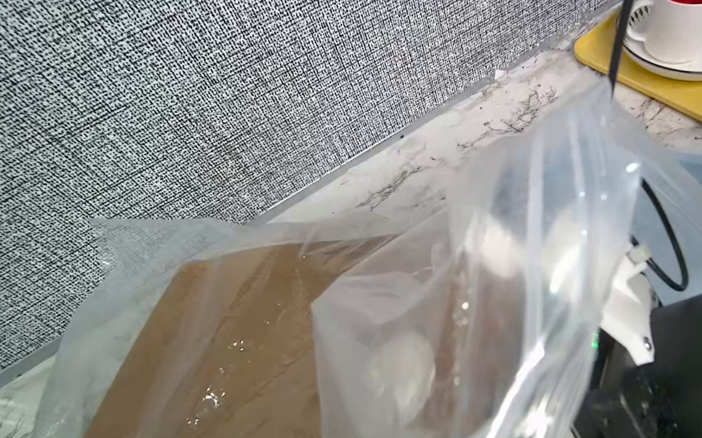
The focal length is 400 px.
### If I'm looking through this camera, how far away is the spot at (479, 62)?
Approximately 24.0in

### Camera-to-spot at (631, 416) range?
Approximately 4.5in

### What distance separates the spot at (508, 105) from the camera?
Approximately 21.5in

### From where this photo was taken, how far away is the spot at (371, 201)?
Approximately 20.8in

### What's the z-distance of the spot at (374, 166) from the camera?
Approximately 22.3in

### Can you tell how far the spot at (379, 9) is from the camera?
Approximately 20.5in

### The spot at (374, 166) and the spot at (83, 396): distance?
Approximately 16.1in

